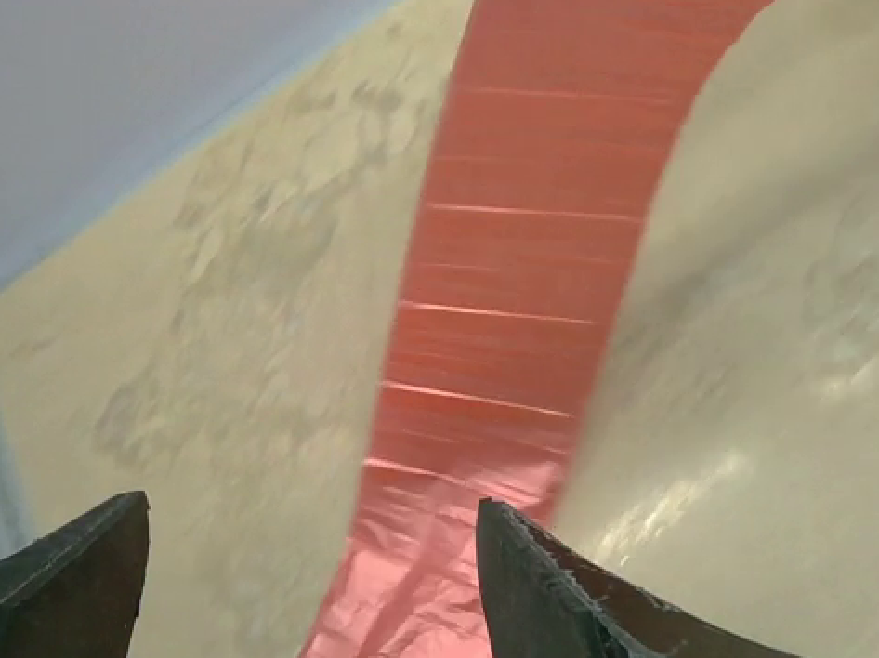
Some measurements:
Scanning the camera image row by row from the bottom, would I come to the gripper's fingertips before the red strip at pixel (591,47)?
Yes

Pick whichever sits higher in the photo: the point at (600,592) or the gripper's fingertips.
The gripper's fingertips

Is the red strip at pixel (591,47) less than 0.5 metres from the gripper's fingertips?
Yes

